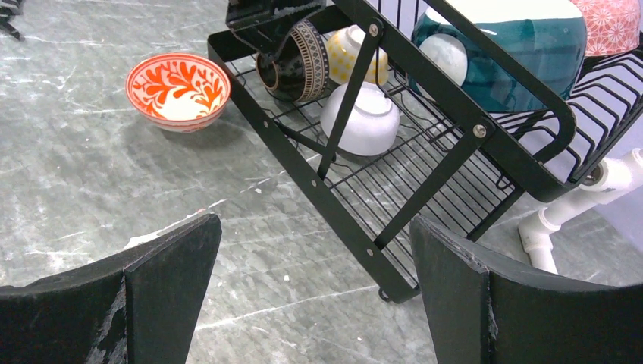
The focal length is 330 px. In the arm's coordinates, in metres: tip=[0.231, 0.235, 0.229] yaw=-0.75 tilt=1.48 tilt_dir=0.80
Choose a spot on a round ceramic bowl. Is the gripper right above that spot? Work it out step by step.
Round ceramic bowl: at (177, 85)
Spot straight below the gripper: (271, 322)
Offset right in the image ≈ -0.154 m
Offset up in the image ≈ 0.278 m
Image right, in the arm's axes = (cos(yaw), sin(yaw)) = (cos(-0.75), sin(-0.75)) = (0.732, -0.682)
Image up, in the arm's axes = (-sin(yaw), cos(yaw)) = (0.682, 0.732)
Move = offset right * image right + offset up * image up = -0.154 * (0.732, -0.682) + 0.278 * (0.682, 0.732) = (0.077, 0.309) m
New position = tip + move = (0.231, 0.235) + (0.077, 0.309) = (0.308, 0.544) m
Length of the move = sqrt(0.077^2 + 0.309^2) = 0.318 m
Lined up (within 0.02 m)? 0.318 >= 0.02, so no
